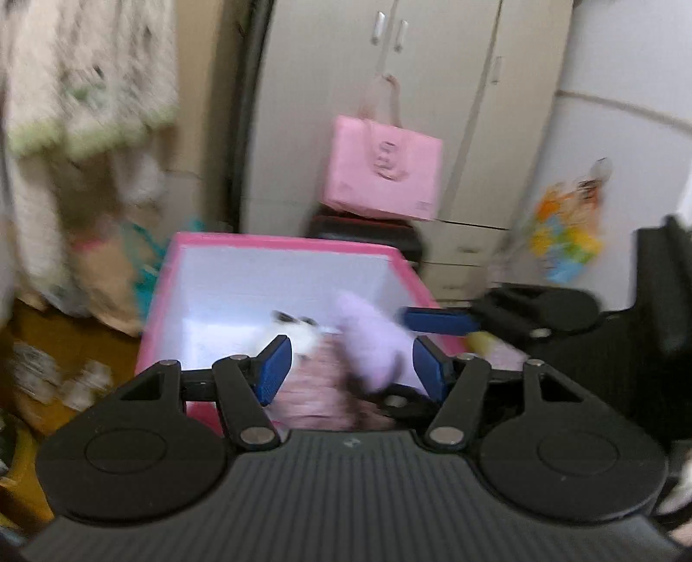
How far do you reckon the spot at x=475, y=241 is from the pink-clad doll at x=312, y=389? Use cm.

It comes to 118.9 cm.

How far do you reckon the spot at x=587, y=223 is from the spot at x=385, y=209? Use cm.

It comes to 64.2 cm.

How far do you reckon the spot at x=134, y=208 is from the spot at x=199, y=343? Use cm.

It comes to 83.4 cm.

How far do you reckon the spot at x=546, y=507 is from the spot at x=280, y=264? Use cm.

It comes to 27.9 cm.

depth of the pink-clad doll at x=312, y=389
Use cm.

I'd say 19.2 cm.

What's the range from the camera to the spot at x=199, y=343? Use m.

The spot at x=199, y=343 sits about 0.286 m away.

